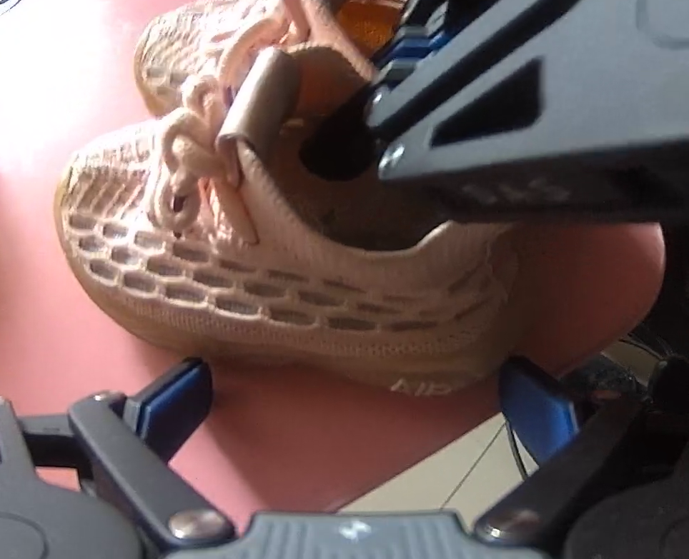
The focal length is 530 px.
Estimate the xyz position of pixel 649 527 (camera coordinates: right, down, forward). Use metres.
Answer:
(0.039, 0.033, 0.055)

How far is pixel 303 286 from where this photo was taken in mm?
126

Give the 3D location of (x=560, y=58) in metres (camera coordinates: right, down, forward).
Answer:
(0.028, -0.028, 0.059)

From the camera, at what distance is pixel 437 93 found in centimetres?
9.0

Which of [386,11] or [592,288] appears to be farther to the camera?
[592,288]

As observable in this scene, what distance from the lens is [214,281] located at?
0.130m

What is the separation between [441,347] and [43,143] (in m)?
0.190

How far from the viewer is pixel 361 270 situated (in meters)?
0.118

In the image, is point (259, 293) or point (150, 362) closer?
point (259, 293)

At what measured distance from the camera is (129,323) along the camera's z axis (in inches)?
5.71

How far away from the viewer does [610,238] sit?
185 millimetres

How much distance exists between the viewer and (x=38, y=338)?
0.552 ft

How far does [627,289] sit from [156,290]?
0.522 ft

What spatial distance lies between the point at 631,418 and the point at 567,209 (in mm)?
48

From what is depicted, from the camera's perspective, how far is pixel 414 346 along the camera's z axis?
0.434 feet

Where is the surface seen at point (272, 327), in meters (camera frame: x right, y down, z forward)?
(-0.017, 0.012, 0.128)

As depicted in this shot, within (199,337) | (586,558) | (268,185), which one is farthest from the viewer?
(199,337)

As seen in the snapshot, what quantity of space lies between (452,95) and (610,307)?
0.401ft

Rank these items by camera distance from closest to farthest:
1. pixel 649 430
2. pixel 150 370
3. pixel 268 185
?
1. pixel 649 430
2. pixel 268 185
3. pixel 150 370

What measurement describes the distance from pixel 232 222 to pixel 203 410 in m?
0.056

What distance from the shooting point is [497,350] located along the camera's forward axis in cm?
14.4

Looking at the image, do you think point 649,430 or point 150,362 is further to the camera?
point 150,362
